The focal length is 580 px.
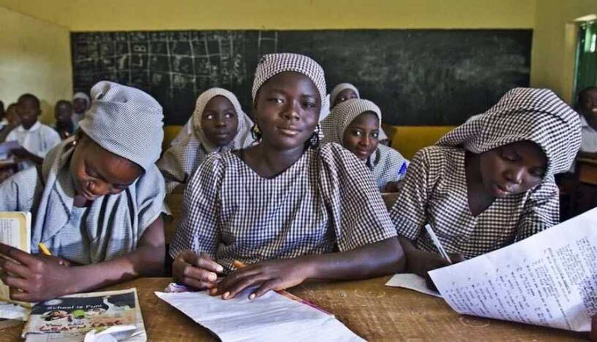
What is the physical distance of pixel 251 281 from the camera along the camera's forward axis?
115 centimetres

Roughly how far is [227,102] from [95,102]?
9.03 feet

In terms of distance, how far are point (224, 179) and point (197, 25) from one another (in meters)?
6.05

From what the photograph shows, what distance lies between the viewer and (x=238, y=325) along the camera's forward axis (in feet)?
3.20

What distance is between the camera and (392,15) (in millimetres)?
7191

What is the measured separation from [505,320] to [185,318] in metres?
0.57

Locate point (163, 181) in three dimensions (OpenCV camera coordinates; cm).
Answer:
(-37, 3, 157)

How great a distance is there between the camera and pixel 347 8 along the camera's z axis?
721 cm

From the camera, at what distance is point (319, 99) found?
1.62m

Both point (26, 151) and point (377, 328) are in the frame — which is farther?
point (26, 151)

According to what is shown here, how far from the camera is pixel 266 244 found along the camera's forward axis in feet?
4.94

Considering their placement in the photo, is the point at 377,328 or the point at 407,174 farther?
the point at 407,174

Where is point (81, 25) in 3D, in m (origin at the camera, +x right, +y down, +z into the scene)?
(-2.74, -1.84, 7.26)

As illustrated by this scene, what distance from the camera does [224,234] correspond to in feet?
5.07

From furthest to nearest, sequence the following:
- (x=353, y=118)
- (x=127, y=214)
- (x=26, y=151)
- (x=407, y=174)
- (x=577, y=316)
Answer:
1. (x=26, y=151)
2. (x=353, y=118)
3. (x=407, y=174)
4. (x=127, y=214)
5. (x=577, y=316)

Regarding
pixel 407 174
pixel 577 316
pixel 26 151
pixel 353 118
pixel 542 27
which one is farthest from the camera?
pixel 542 27

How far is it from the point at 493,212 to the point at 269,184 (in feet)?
2.00

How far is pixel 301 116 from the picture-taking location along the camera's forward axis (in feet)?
5.14

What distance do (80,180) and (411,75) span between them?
627cm

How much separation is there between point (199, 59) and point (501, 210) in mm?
6126

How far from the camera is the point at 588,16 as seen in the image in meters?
5.88

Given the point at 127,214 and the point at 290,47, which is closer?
the point at 127,214

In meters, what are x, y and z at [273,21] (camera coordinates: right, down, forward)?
(-0.32, -1.88, 7.21)
